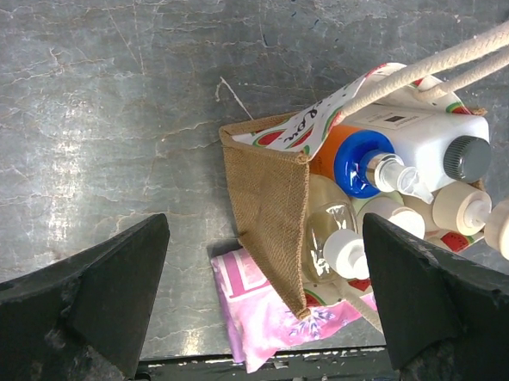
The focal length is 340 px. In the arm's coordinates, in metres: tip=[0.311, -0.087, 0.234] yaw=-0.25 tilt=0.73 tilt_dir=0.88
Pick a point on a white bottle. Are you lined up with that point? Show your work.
White bottle: at (446, 144)
Where the gripper would land if it went straight down: (189, 148)
Gap right in the picture ≈ 0.170 m
Gap up in the picture ≈ 0.016 m
Picture right, in the arm's axes = (cos(yaw), sin(yaw)) = (cos(-0.25), sin(-0.25)) = (0.969, -0.247)
Picture up, in the arm's axes = (-sin(yaw), cos(yaw)) = (0.247, 0.969)
Move = gap right × picture right + gap up × picture up = 0.170 × (0.969, -0.247) + 0.016 × (0.247, 0.969) = (0.169, -0.026) m
Target = tip + move = (0.311, -0.087) + (0.169, -0.026) = (0.480, -0.113) m
Length of the move = √(0.169² + (-0.026)²) = 0.171 m
Lined up (within 0.02 m)? 0.171 ≥ 0.02, so no
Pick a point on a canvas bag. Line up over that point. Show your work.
Canvas bag: at (266, 168)
Where the gripper would land if it went straight down: (189, 148)
Gap right in the picture ≈ 0.049 m
Gap up in the picture ≈ -0.006 m
Picture right, in the arm's axes = (cos(yaw), sin(yaw)) = (cos(-0.25), sin(-0.25)) = (0.969, -0.247)
Picture up, in the arm's axes = (-sin(yaw), cos(yaw)) = (0.247, 0.969)
Move = gap right × picture right + gap up × picture up = 0.049 × (0.969, -0.247) + (-0.006) × (0.247, 0.969) = (0.046, -0.018) m
Target = tip + move = (0.311, -0.087) + (0.046, -0.018) = (0.357, -0.105) m
Length of the move = √(0.046² + (-0.018)²) = 0.049 m
Lined up before the move (within 0.02 m)? 0.049 ≥ 0.02, so no
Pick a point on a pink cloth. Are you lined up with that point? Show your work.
Pink cloth: at (262, 327)
Where the gripper would land if it went straight down: (189, 148)
Gap right in the picture ≈ 0.063 m
Gap up in the picture ≈ -0.202 m
Picture right, in the arm's axes = (cos(yaw), sin(yaw)) = (cos(-0.25), sin(-0.25)) = (0.969, -0.247)
Picture up, in the arm's axes = (-sin(yaw), cos(yaw)) = (0.247, 0.969)
Move = gap right × picture right + gap up × picture up = 0.063 × (0.969, -0.247) + (-0.202) × (0.247, 0.969) = (0.011, -0.211) m
Target = tip + move = (0.311, -0.087) + (0.011, -0.211) = (0.322, -0.298) m
Length of the move = √(0.011² + (-0.211)²) = 0.211 m
Lined up (within 0.02 m)? 0.211 ≥ 0.02, so no
